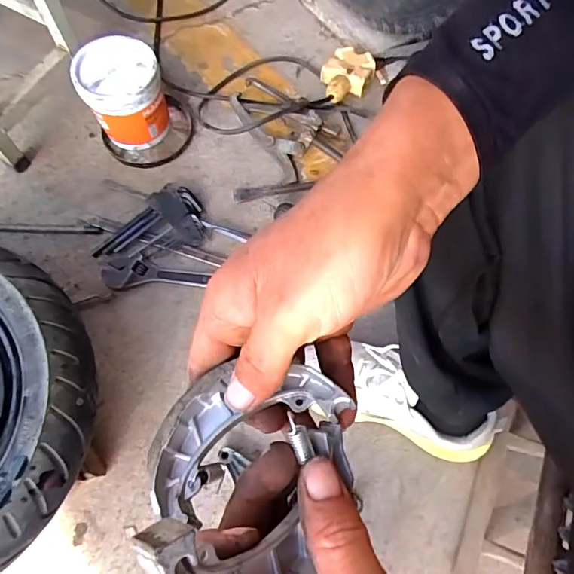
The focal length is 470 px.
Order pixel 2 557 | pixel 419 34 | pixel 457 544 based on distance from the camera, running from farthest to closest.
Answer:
pixel 419 34
pixel 457 544
pixel 2 557

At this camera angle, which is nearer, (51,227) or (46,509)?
(46,509)

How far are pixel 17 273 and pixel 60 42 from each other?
39.6 centimetres

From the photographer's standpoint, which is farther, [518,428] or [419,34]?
[419,34]

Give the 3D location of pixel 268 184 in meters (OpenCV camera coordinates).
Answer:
(-0.029, -0.163, 0.756)

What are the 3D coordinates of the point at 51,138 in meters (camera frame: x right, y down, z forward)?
(-0.378, -0.239, 0.761)

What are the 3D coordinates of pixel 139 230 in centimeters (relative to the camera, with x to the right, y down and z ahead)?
(-21.9, -8.4, 70.5)

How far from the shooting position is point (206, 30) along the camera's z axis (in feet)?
2.803

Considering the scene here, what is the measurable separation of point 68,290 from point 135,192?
0.591 ft

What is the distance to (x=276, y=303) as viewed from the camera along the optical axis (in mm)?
183

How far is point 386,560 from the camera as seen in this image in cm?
57.9

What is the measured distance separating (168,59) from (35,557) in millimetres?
776

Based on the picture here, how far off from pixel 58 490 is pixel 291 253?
0.418m

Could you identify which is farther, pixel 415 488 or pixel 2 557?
pixel 415 488

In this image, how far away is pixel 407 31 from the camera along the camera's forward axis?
0.807 meters

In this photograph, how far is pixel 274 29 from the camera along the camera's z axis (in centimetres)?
88.0

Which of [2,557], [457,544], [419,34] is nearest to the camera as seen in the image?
[2,557]

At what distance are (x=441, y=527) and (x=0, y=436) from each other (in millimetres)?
518

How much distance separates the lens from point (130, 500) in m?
0.595

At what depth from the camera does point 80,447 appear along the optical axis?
479mm

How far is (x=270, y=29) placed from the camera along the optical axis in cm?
87.8

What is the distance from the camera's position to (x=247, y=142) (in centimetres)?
79.3

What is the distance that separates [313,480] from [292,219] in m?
0.106
